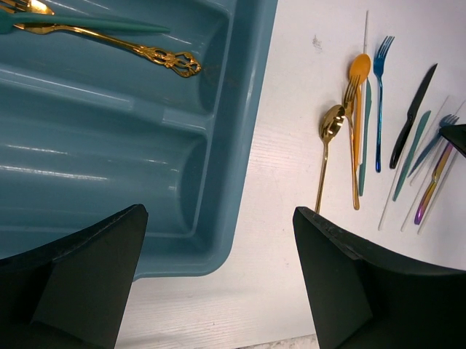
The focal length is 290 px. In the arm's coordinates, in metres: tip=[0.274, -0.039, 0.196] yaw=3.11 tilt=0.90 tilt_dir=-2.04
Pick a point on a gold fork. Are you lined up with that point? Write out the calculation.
Gold fork: at (182, 62)
Spot straight below the gripper: (148, 180)
Error right in the picture ≈ 0.036 m
Error up in the picture ≈ 0.125 m
Picture right, in the arm's axes = (cos(yaw), sin(yaw)) = (cos(3.11), sin(3.11)) = (-1.000, 0.032)
Picture up, in the arm's axes = (-sin(yaw), cos(yaw)) = (-0.032, -1.000)
Move = error right × picture right + error up × picture up = 0.036 × (-1.000, 0.032) + 0.125 × (-0.032, -1.000) = (-0.040, -0.124) m
Goal = tip + move = (0.274, -0.039) + (-0.040, -0.124) = (0.234, -0.163) m
Distance to move = √((-0.040)² + (-0.124)²) = 0.130 m
Lined up (within 0.02 m)? 0.130 ≥ 0.02, so no
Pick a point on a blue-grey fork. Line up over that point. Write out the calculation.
Blue-grey fork: at (379, 61)
Spot straight below the gripper: (148, 180)
Error right in the picture ≈ 0.361 m
Error up in the picture ≈ 0.174 m
Picture right, in the arm's axes = (cos(yaw), sin(yaw)) = (cos(3.11), sin(3.11)) = (-1.000, 0.032)
Picture up, in the arm's axes = (-sin(yaw), cos(yaw)) = (-0.032, -1.000)
Move = error right × picture right + error up × picture up = 0.361 × (-1.000, 0.032) + 0.174 × (-0.032, -1.000) = (-0.367, -0.162) m
Goal = tip + move = (0.274, -0.039) + (-0.367, -0.162) = (-0.093, -0.201) m
Distance to move = √((-0.367)² + (-0.162)²) = 0.401 m
Lined up before moving (within 0.02 m)? 0.401 ≥ 0.02, so no
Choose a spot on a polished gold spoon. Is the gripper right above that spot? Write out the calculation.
Polished gold spoon: at (333, 119)
Spot straight below the gripper: (148, 180)
Error right in the picture ≈ 0.250 m
Error up in the picture ≈ 0.076 m
Picture right, in the arm's axes = (cos(yaw), sin(yaw)) = (cos(3.11), sin(3.11)) = (-1.000, 0.032)
Picture up, in the arm's axes = (-sin(yaw), cos(yaw)) = (-0.032, -1.000)
Move = error right × picture right + error up × picture up = 0.250 × (-1.000, 0.032) + 0.076 × (-0.032, -1.000) = (-0.252, -0.068) m
Goal = tip + move = (0.274, -0.039) + (-0.252, -0.068) = (0.022, -0.107) m
Distance to move = √((-0.252)² + (-0.068)²) = 0.261 m
Lined up (within 0.02 m)? 0.261 ≥ 0.02, so no
